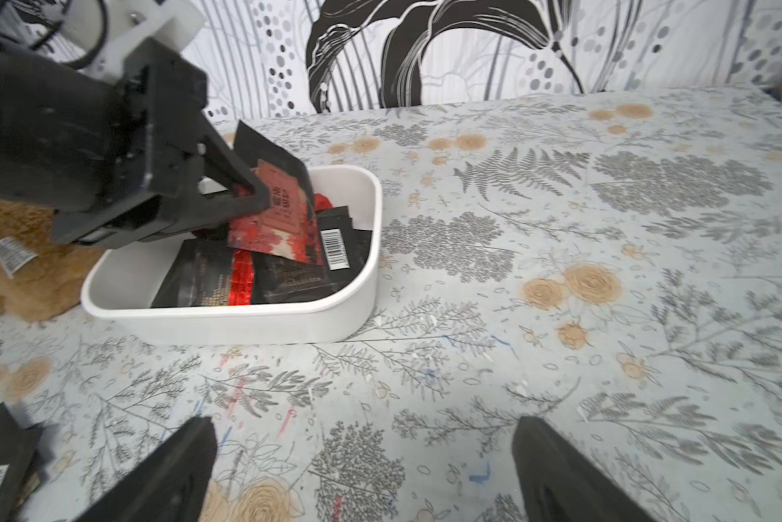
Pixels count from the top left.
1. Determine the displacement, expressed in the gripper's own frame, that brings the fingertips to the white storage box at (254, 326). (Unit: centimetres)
Left by 8.2 cm, down by 6.9 cm and forward by 12.8 cm.
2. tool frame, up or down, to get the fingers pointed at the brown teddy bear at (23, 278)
Down.
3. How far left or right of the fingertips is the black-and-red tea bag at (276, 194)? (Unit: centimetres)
Left by 6.7 cm.
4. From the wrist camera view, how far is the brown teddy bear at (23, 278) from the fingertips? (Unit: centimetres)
Around 35.7 cm.
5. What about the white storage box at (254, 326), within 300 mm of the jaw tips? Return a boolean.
True
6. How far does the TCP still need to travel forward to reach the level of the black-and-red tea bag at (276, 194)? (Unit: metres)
Around 0.172 m.
